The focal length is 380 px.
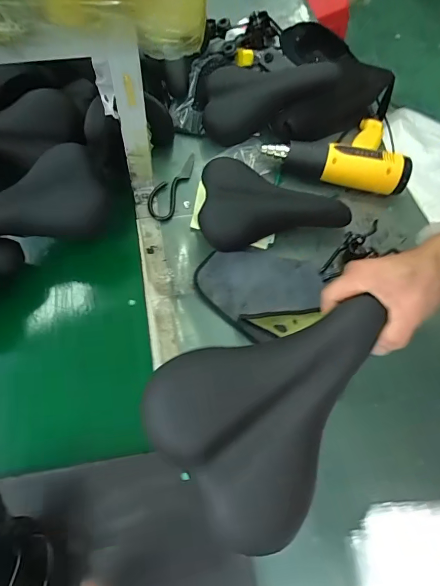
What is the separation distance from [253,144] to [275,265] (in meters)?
0.27

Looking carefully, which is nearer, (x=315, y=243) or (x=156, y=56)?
(x=156, y=56)

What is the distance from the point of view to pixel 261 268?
0.63 metres

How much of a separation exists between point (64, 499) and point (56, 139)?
0.55 m

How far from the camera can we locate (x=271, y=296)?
0.61 m

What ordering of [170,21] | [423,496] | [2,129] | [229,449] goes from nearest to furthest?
[229,449], [170,21], [423,496], [2,129]

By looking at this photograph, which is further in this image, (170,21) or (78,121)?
(78,121)

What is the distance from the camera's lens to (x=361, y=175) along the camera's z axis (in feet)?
2.28

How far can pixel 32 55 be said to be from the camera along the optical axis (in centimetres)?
42.7

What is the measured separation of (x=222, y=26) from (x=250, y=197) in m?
0.58

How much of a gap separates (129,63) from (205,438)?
0.45 m

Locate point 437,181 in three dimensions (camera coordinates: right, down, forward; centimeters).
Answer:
(66.2, -34.3, 118.1)

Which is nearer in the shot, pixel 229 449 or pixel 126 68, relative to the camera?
pixel 229 449

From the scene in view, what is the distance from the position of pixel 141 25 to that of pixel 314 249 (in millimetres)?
428

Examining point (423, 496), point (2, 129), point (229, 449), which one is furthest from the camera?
point (2, 129)

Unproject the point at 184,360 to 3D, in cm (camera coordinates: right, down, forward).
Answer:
(-3.1, 5.9, 33.5)

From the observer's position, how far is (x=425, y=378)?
23.38 inches

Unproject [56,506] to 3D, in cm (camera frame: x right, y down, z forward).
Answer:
(-19.8, 25.8, 45.8)

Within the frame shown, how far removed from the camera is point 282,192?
64.9 cm

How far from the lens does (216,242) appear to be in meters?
0.63

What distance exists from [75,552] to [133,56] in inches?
23.75

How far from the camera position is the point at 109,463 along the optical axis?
0.49m

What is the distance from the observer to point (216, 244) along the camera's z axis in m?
0.63
